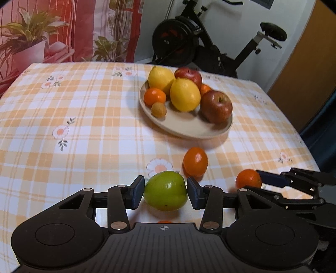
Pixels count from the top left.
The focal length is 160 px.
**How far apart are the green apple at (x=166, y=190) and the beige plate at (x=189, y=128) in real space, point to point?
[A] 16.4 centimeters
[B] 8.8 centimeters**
[A]

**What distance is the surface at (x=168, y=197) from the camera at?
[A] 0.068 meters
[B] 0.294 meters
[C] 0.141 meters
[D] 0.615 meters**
[C]

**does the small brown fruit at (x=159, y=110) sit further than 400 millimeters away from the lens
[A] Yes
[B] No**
[B]

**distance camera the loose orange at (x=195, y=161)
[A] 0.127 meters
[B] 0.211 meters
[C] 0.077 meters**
[B]

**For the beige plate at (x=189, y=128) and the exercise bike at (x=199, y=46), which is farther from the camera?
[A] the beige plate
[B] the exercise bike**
[B]

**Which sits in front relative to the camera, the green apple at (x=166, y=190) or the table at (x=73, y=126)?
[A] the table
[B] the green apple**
[B]

